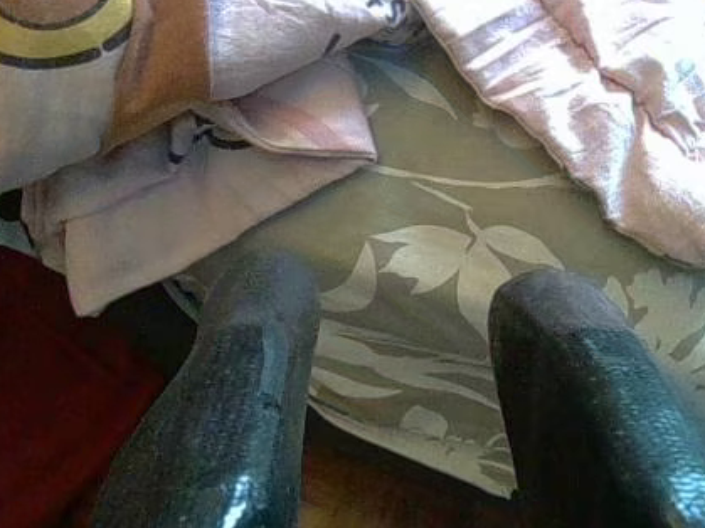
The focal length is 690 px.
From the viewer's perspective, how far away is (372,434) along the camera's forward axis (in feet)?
1.569

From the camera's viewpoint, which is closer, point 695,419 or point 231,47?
point 695,419

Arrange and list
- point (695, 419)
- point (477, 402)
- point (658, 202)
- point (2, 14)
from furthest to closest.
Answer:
point (477, 402), point (658, 202), point (2, 14), point (695, 419)

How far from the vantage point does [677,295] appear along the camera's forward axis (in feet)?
1.003

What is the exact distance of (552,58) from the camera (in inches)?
12.32

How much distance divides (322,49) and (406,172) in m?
0.070

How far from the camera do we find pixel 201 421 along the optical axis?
6.2 centimetres

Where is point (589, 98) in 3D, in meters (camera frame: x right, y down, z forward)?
(0.106, -0.074, 0.306)

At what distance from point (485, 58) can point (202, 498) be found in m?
0.287

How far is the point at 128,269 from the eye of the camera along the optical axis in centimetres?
33.4

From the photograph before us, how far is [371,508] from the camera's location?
2.155ft

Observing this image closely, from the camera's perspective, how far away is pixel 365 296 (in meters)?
0.352

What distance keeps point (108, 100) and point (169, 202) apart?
0.231 ft

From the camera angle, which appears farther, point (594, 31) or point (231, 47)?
point (594, 31)

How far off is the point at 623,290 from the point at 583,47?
0.113 meters

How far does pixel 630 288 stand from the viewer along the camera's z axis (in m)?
0.309

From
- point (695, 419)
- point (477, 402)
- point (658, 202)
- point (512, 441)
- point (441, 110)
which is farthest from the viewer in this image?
point (477, 402)

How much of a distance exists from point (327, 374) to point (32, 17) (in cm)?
26.1

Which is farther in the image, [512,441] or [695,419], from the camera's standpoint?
[512,441]

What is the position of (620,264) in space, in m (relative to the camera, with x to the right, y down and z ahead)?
(0.120, 0.000, 0.308)

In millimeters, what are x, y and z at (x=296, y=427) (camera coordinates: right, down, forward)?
(-6, 17, 70)

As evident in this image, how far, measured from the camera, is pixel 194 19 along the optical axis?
10.53 inches

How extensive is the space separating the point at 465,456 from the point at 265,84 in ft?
0.981
